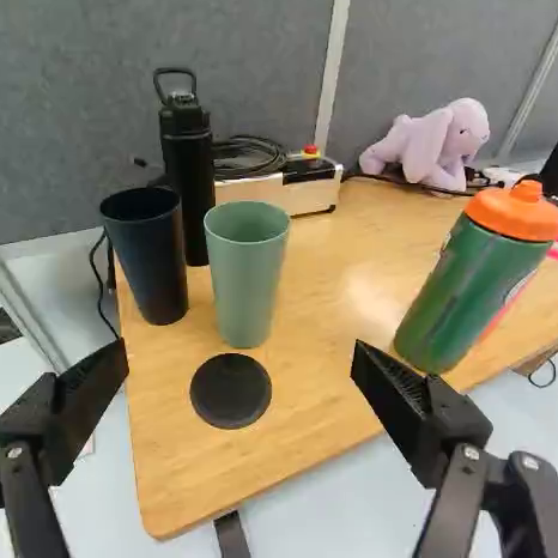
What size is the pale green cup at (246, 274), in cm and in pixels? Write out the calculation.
Actual span ~ 17.9 cm
Opposite edges: (246, 201), (246, 347)
Apparent span = 347 - 201 = 146 px
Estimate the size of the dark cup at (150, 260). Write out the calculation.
Actual span ~ 17.8 cm
Opposite edges: (136, 188), (163, 323)
Apparent span = sqrt((163 - 136)**2 + (323 - 188)**2) = 138 px
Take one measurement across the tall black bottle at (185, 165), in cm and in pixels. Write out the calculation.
Actual span ~ 6.9 cm
Opposite edges: (165, 168), (212, 163)
Apparent span = sqrt((212 - 165)**2 + (168 - 163)**2) = 47 px
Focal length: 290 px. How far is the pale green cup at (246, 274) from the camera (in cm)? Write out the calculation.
Depth = focal length * actual span / apparent span = 290 * 17.9 / 146 = 35.6 cm
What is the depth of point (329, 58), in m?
0.66
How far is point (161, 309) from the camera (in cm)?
38.0
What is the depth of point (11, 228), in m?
0.64
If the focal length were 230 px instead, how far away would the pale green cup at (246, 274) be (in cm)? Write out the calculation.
Depth = focal length * actual span / apparent span = 230 * 17.9 / 146 = 28.2 cm
